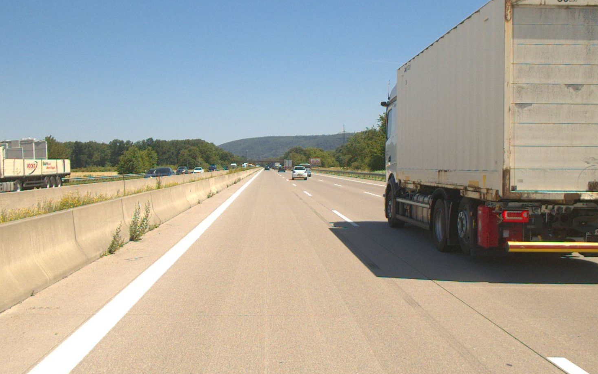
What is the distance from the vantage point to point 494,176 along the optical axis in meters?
9.45

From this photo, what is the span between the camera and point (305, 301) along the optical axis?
24.8ft

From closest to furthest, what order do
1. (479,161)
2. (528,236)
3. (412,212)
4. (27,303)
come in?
1. (27,303)
2. (528,236)
3. (479,161)
4. (412,212)

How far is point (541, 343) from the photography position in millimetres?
5911

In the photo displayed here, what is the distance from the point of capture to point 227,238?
45.7 ft

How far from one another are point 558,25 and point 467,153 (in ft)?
10.2

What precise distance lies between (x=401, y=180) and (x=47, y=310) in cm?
1049

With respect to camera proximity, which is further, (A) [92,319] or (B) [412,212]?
(B) [412,212]

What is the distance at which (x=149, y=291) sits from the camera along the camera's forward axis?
26.3ft

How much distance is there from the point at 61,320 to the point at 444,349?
3649mm

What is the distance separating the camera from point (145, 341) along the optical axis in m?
5.77

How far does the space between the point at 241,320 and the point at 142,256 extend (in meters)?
4.89

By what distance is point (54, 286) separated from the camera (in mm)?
8266

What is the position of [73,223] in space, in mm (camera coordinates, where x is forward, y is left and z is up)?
(10033, 3455, -533)

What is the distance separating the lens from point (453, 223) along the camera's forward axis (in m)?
11.7

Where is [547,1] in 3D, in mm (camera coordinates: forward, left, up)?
(7831, -2942, 2094)

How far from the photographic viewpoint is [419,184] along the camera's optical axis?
14.3 meters

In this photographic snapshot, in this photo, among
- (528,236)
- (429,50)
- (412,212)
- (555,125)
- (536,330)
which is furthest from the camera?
(412,212)

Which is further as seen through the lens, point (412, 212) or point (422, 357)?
point (412, 212)

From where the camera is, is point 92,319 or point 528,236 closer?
point 92,319

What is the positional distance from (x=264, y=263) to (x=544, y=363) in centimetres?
575

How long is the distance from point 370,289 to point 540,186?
234 cm

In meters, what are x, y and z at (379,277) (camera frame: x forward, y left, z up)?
(9.19, -1.11, -1.19)
